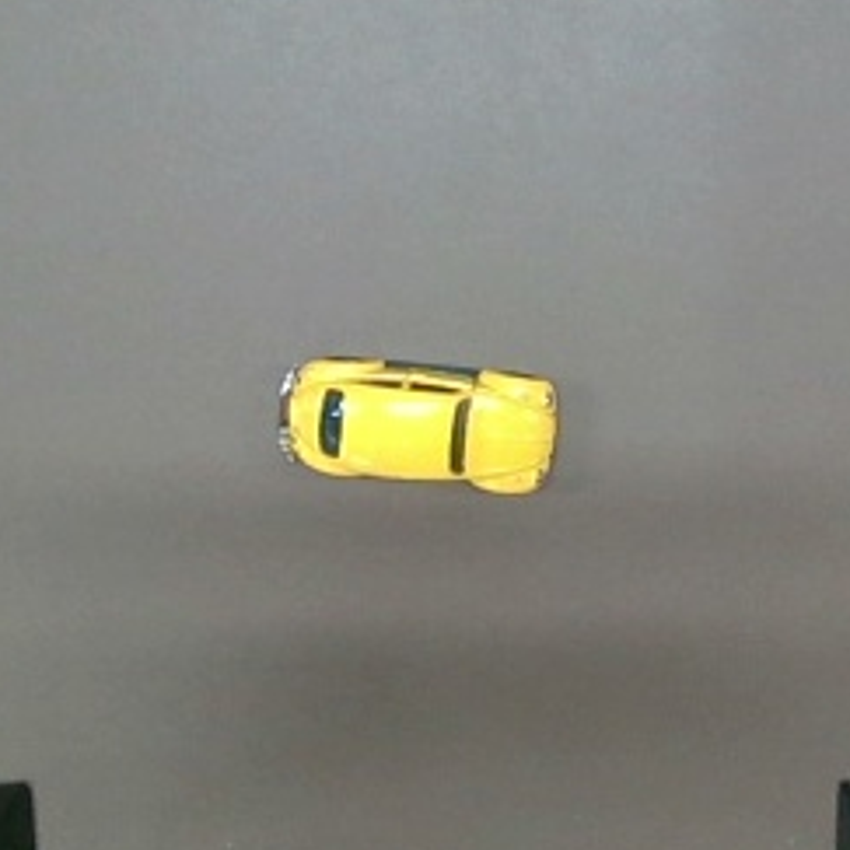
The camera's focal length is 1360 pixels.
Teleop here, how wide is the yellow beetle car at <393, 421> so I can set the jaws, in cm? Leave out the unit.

4.3

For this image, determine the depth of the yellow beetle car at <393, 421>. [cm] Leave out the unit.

51.9

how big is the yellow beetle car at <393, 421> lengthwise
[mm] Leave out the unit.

107

